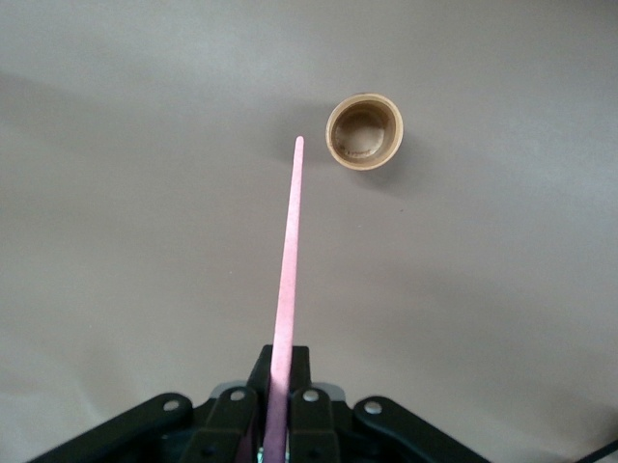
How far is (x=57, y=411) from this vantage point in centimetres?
67.5

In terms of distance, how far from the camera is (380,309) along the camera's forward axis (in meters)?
0.582

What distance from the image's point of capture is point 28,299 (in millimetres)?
624

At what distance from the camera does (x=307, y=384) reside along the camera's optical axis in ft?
0.419

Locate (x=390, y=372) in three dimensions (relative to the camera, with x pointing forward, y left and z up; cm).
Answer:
(60.7, -12.9, -22.8)

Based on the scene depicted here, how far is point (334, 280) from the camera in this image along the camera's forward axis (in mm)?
577

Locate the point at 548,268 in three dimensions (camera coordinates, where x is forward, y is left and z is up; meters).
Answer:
(0.549, -0.352, -0.053)

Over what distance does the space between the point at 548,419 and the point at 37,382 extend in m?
0.883

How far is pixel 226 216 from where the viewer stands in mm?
565

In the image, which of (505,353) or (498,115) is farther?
(505,353)

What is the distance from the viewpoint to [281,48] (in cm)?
50.5

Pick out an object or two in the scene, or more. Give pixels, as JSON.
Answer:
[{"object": "chopstick", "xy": [287, 281]}]

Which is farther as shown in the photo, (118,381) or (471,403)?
(118,381)

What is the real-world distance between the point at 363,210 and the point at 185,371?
1.333 ft

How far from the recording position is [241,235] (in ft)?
1.872

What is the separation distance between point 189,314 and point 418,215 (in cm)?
39.4

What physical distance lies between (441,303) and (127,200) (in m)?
0.507

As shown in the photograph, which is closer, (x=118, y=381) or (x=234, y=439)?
(x=234, y=439)
